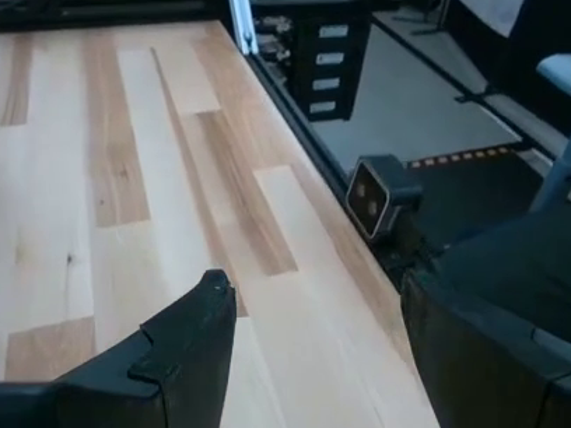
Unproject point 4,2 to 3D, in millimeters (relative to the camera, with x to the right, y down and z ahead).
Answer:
(-342, -258, 541)

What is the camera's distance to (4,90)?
43.6 centimetres

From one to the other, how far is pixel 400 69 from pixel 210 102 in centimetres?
230.4

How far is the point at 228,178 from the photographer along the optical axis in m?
0.37

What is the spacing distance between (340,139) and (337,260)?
5.541ft

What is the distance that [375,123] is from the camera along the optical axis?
81.58 inches

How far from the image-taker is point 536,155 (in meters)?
1.98

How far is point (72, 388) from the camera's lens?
38 millimetres

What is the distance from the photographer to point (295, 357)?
25.4cm

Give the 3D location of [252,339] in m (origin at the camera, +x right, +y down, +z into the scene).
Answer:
(-0.019, 0.072, 0.260)

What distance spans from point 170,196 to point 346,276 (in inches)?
5.75

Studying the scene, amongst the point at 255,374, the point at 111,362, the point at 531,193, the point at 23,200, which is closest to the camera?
the point at 111,362

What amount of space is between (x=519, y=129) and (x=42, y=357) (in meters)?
2.27

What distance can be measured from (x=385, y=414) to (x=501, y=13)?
2563mm

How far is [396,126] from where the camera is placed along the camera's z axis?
206.6 cm

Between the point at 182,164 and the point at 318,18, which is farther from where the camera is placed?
the point at 318,18

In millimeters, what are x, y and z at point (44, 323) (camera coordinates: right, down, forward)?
(-138, 63, 255)

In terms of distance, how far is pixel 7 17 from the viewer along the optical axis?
0.53 meters

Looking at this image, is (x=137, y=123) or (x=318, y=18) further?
(x=318, y=18)

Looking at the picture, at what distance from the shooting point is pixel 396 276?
0.993 feet

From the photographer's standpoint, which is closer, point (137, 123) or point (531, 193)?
point (137, 123)

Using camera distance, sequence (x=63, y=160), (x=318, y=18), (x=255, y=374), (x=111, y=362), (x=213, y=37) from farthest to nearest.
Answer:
(x=318, y=18), (x=213, y=37), (x=63, y=160), (x=255, y=374), (x=111, y=362)

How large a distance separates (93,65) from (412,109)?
1.93 m
